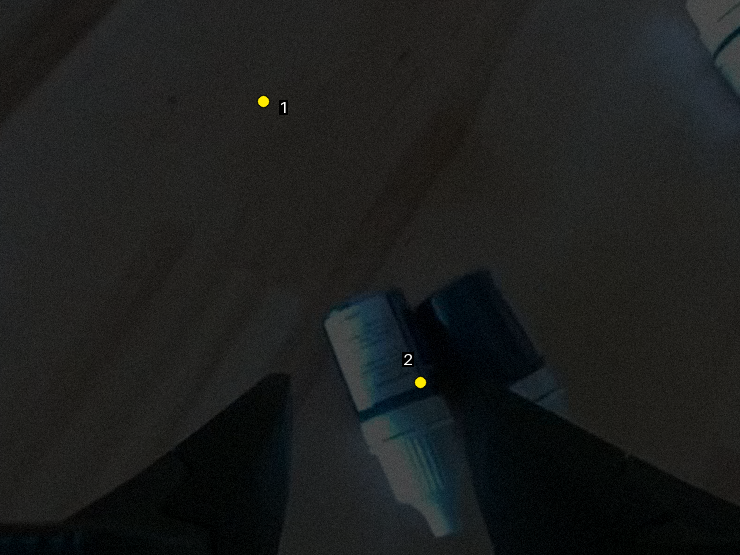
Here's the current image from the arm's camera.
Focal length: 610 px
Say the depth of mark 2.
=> 12.4 cm
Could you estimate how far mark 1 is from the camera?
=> 16.1 cm
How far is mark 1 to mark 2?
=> 8.7 cm
